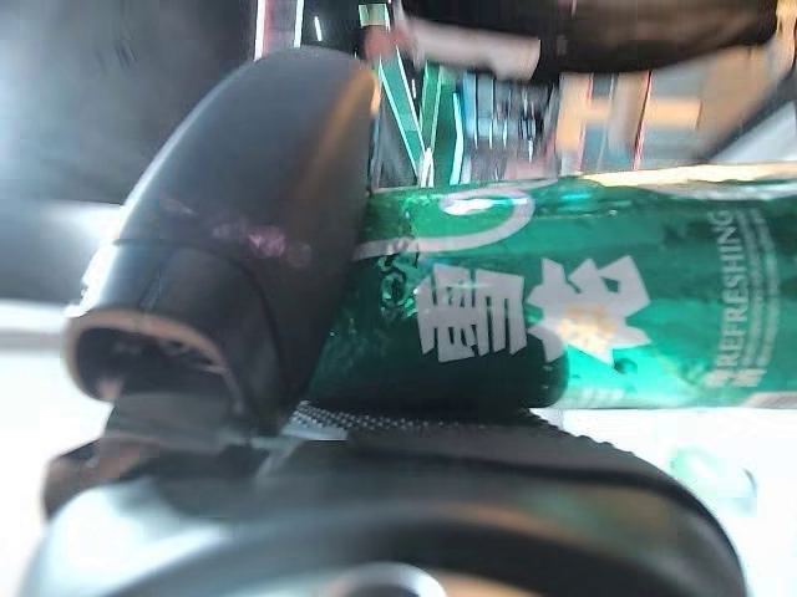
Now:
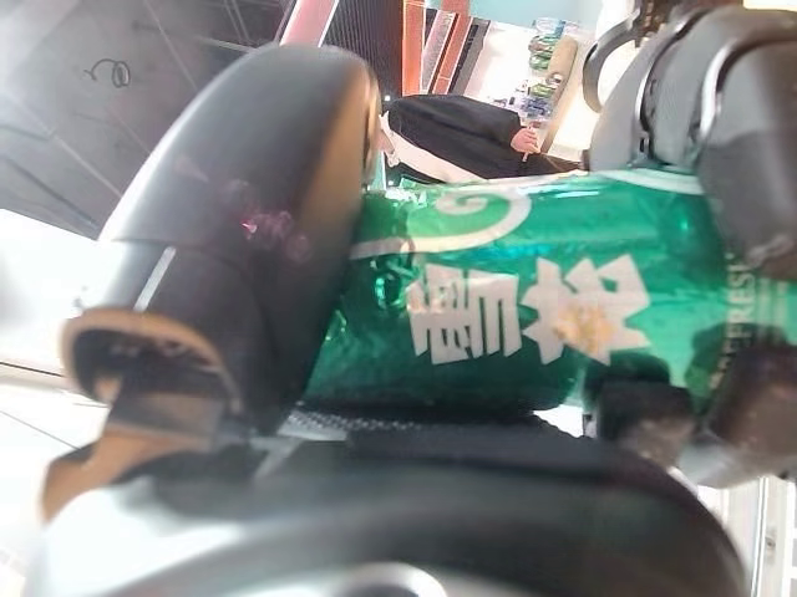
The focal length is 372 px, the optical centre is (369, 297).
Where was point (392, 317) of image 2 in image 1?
moved
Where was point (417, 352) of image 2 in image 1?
moved
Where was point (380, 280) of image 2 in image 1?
moved
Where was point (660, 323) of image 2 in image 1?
moved
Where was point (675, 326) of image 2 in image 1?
moved
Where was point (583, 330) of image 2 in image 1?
moved
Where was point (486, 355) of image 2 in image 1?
moved
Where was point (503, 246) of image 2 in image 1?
moved
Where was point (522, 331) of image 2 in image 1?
moved
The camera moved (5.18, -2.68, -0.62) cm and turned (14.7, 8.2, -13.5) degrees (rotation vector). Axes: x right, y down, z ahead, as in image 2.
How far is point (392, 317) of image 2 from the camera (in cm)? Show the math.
Same point in image 1: it moved, so can't triangulate
Depth ≈ 7.4 cm
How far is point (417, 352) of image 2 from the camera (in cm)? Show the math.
Same point in image 1: it moved, so can't triangulate
Depth ≈ 7.5 cm
